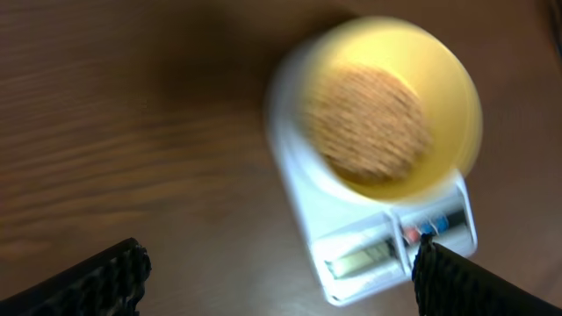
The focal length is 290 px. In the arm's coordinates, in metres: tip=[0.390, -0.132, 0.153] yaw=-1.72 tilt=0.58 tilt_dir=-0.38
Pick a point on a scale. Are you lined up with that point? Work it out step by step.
Scale: at (362, 232)
Where the gripper would land: (255, 214)
Gap right in the picture ≈ 0.089 m
Gap up in the picture ≈ -0.013 m
Picture right, in the arm's axes = (cos(yaw), sin(yaw)) = (cos(-1.72), sin(-1.72)) = (-0.149, -0.989)
Picture up, in the arm's axes = (-sin(yaw), cos(yaw)) = (0.989, -0.149)
Move = gap right * picture right + gap up * picture up = 0.089 * (-0.149, -0.989) + (-0.013) * (0.989, -0.149) = (-0.026, -0.086) m
New position = tip + move = (0.390, -0.132) + (-0.026, -0.086) = (0.364, -0.218) m
Length of the move = sqrt((-0.026)^2 + (-0.086)^2) = 0.090 m
Lined up (within 0.02 m)? 0.090 >= 0.02, so no
